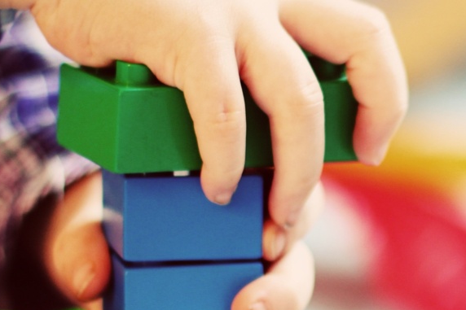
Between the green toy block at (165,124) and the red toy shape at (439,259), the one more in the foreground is the green toy block.
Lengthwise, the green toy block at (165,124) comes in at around 6 cm.
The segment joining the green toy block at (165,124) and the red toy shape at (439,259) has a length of 29 cm.
